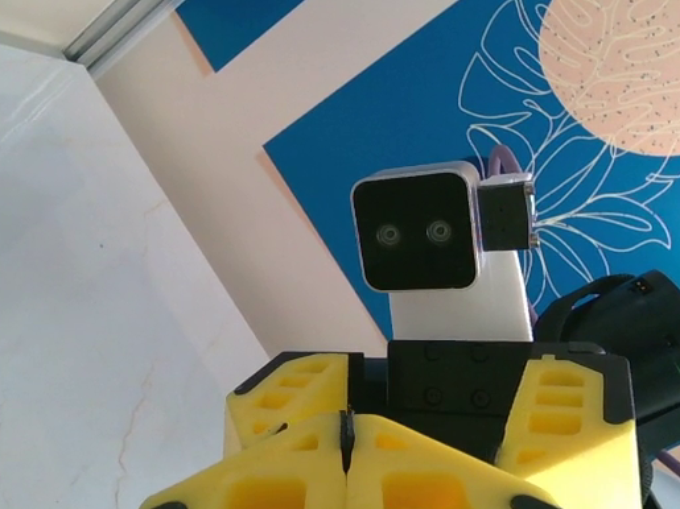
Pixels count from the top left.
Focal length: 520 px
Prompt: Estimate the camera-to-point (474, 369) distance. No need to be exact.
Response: Estimated at 17 centimeters.

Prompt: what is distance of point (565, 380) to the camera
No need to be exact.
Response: Around 14 centimeters.

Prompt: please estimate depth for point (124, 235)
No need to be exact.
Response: It's roughly 54 centimeters from the lens.

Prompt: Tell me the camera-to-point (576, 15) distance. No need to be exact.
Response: About 55 centimeters.

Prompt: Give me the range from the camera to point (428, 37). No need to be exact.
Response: I'd estimate 60 centimeters.

